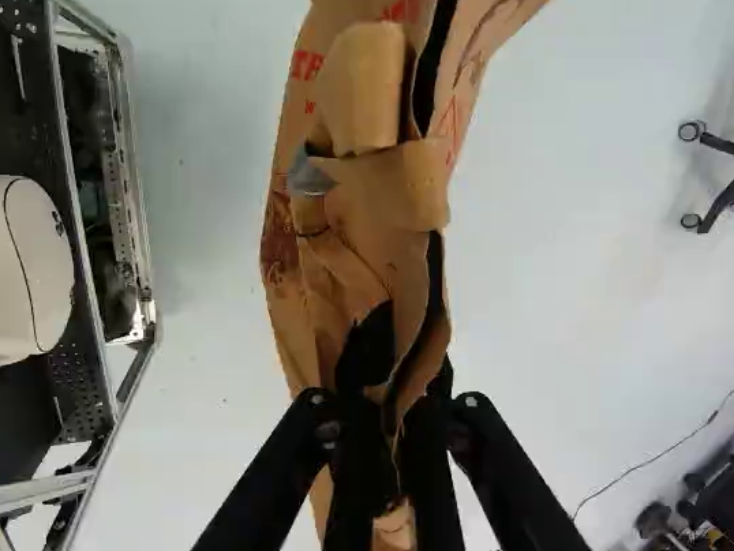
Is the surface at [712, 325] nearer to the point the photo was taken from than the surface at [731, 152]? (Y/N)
N
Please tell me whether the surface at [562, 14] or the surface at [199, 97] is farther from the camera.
surface at [562, 14]
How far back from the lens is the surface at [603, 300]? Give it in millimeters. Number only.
1252
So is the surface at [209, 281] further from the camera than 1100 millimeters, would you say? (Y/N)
N
